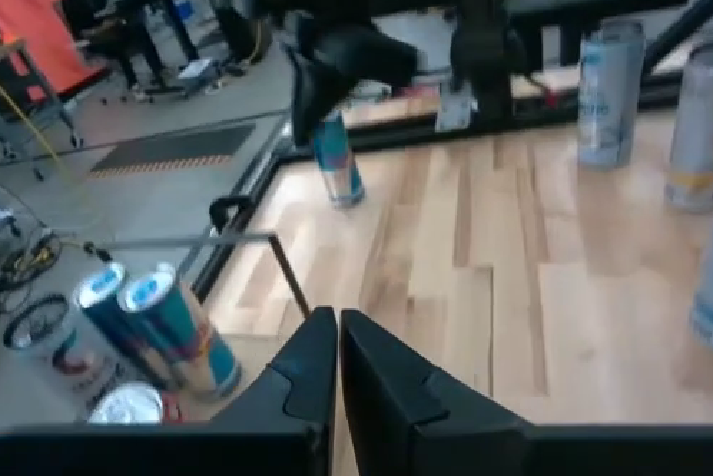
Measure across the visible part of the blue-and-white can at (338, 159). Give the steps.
True size ≈ 4.7 cm
Opposite edges: (320, 165), (353, 155)
Apparent size = √((353 − 320)² + (165 − 155)²) = 34 px
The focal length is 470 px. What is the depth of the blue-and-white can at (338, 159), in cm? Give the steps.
Depth = focal length × true size / apparent size = 470 × 4.7 / 34 = 65.0 cm
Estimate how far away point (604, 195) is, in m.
0.523
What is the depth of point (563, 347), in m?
0.405
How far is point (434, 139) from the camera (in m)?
0.727
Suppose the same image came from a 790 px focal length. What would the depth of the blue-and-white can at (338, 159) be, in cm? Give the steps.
Depth = focal length × true size / apparent size = 790 × 4.7 / 34 = 109.2 cm
